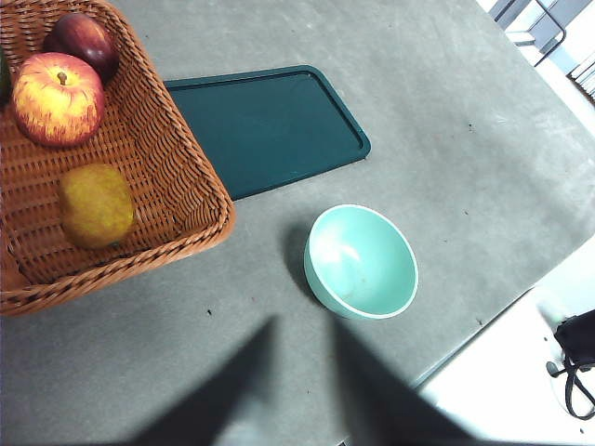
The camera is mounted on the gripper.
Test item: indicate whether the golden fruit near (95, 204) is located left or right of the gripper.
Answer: left
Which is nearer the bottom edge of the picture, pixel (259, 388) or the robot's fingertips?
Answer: pixel (259, 388)
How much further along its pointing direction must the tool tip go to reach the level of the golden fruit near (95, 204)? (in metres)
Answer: 0.203
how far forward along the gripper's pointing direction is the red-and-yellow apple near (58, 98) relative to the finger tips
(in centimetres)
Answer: 24.3
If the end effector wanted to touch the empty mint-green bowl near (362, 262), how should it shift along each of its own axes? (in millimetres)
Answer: 62 to the right; 133 down; 317 forward
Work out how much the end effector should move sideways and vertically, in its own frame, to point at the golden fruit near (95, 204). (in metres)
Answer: 0.161 to the left; 0.029 down
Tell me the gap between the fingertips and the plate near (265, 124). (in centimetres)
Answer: 42.4
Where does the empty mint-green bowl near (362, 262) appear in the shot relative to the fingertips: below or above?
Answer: above
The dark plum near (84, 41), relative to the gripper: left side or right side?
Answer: left
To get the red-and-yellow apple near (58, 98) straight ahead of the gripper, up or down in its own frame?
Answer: up
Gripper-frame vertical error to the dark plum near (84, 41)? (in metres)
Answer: 0.091 up
